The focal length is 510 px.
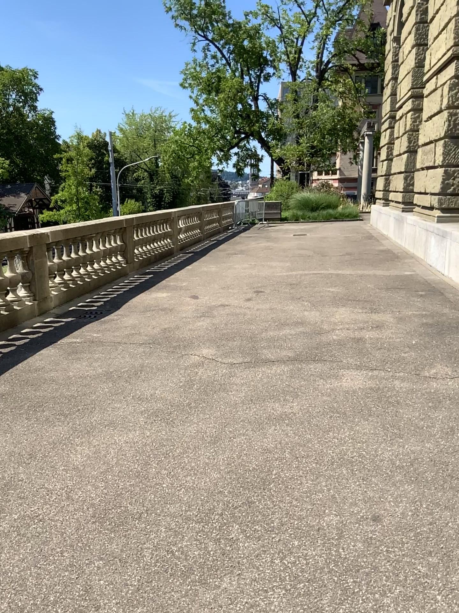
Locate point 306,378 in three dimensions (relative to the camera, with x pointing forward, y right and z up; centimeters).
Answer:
(400, 61, -62)

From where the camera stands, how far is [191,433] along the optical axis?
10.3ft

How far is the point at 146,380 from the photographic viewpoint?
407 cm

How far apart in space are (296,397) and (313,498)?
120cm

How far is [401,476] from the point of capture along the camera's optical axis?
2648mm

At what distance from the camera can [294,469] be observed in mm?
2717

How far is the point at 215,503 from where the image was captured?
244 centimetres

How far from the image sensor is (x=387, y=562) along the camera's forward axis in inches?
80.2

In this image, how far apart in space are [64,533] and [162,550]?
467 mm

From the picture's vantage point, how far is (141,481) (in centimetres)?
266

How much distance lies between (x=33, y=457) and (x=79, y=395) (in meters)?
0.92

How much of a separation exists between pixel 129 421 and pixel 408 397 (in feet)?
6.45

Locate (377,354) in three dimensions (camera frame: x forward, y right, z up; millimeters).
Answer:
(4504, 1321, -483)

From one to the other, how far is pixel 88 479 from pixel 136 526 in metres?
0.53

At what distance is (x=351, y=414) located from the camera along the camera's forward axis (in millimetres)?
3367

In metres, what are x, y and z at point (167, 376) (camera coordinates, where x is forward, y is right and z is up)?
(4.15, -0.50, -0.62)

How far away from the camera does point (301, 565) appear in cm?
203
